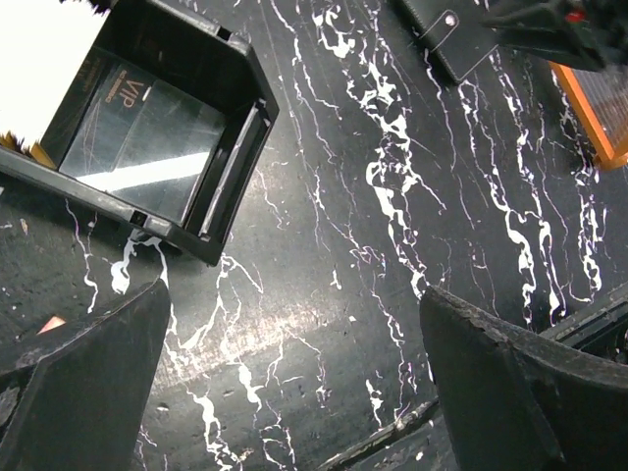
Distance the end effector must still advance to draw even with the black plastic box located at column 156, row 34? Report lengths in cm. 16.7cm
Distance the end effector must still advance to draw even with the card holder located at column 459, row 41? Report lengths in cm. 31.4cm
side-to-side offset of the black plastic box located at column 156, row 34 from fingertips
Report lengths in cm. left 8.0cm
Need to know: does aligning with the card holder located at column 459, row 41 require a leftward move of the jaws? no
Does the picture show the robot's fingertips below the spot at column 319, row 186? yes
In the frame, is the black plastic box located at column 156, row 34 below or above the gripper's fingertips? above
